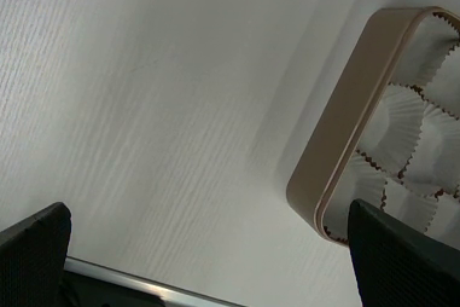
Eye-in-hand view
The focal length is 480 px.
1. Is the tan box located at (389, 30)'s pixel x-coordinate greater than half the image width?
Yes.
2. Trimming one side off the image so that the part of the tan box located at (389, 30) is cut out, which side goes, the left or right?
Right.
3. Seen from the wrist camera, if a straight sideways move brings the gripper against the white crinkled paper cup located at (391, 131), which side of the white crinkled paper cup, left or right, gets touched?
Left.
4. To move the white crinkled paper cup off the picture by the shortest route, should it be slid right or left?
Right.
